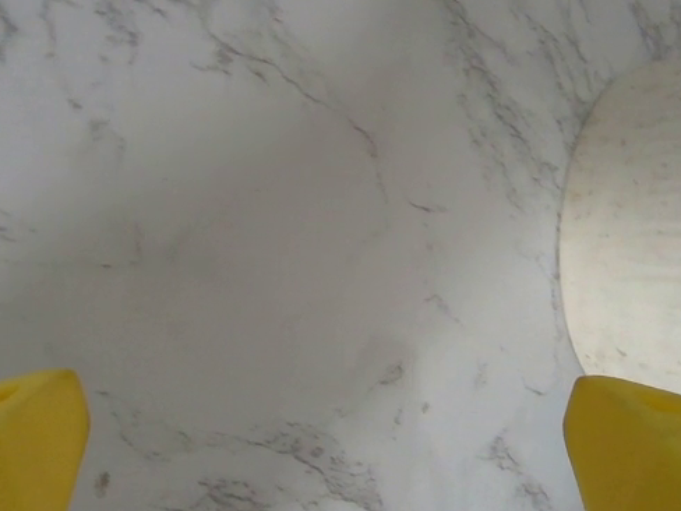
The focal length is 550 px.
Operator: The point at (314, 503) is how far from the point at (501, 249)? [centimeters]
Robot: 14.4 cm.
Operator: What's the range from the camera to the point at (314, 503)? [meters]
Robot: 0.212 m.
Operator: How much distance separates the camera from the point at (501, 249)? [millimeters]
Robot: 269 mm.
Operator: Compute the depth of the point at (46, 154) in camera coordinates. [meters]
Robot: 0.147 m.
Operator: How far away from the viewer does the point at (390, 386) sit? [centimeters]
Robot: 23.1 cm.
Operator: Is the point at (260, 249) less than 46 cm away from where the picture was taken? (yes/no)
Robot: Yes.
